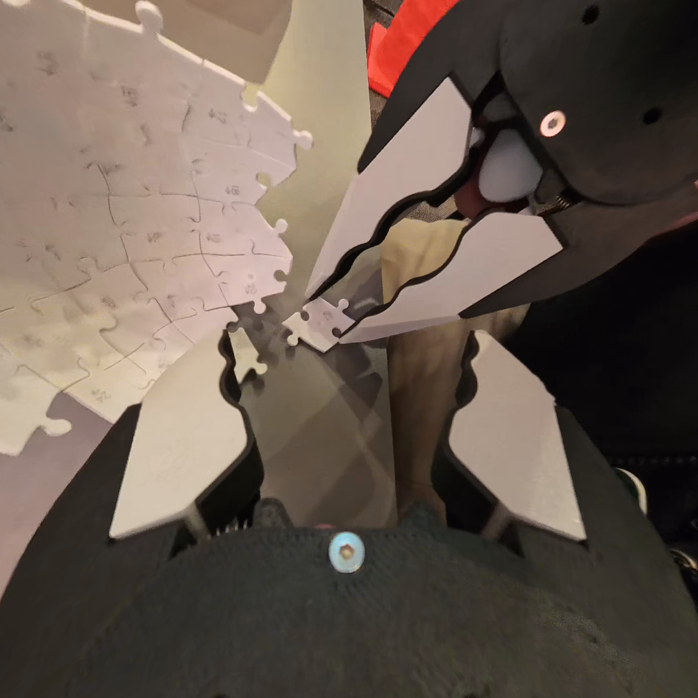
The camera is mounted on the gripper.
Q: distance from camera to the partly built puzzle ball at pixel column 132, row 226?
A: 10.9 centimeters
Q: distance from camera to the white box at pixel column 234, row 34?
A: 17.0 centimeters
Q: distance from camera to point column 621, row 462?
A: 14.1 centimeters
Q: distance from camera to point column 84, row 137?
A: 8.7 centimeters
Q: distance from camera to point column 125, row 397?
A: 11.1 centimeters
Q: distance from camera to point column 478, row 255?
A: 10.9 centimeters
